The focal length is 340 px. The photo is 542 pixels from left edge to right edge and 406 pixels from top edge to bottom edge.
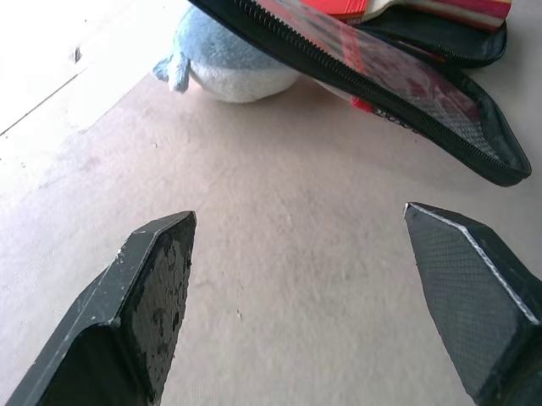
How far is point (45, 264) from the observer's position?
15.5 centimetres

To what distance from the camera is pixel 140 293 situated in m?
0.063

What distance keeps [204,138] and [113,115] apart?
0.062 metres

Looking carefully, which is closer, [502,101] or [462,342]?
[462,342]

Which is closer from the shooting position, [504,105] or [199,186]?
[199,186]

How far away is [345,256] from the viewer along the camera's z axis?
159 mm

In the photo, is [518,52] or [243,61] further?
[518,52]

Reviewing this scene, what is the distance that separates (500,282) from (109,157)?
19.0 cm

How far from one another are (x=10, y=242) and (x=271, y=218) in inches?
5.06

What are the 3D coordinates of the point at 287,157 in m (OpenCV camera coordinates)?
(0.007, -0.025, 0.187)

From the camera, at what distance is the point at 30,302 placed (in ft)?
0.478

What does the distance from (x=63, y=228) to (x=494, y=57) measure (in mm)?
298

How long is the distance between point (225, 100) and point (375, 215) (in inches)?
4.43

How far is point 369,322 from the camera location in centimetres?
14.5

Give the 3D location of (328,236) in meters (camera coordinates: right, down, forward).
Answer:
(0.026, 0.016, 0.164)

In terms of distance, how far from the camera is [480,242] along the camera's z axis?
6.9 cm

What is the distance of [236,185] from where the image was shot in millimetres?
178

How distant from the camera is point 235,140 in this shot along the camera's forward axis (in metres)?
0.194

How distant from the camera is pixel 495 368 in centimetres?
6.1

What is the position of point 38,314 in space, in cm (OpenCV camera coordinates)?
(-10.4, 4.9, 14.4)

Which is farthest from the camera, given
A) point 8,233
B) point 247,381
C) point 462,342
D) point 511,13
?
point 511,13

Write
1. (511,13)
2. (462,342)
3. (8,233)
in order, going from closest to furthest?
1. (462,342)
2. (8,233)
3. (511,13)

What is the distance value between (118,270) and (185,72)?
158 mm
